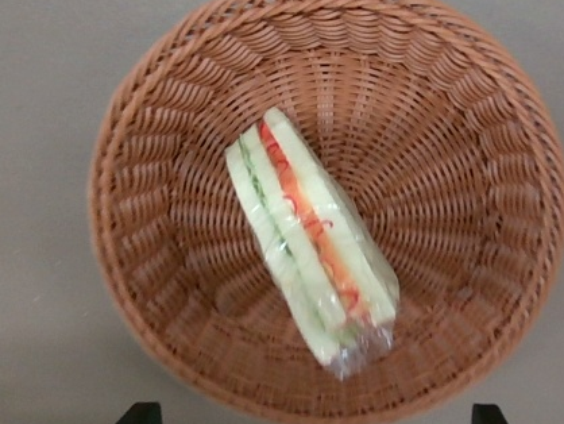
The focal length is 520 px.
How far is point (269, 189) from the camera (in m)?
0.299
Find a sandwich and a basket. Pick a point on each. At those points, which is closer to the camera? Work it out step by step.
Sandwich: at (309, 236), depth ≈ 28.3 cm
Basket: at (464, 142), depth ≈ 34.9 cm
Compare the depths: 28.3 < 34.9
Answer: sandwich
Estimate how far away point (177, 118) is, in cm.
32.2
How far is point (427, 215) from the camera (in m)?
0.364
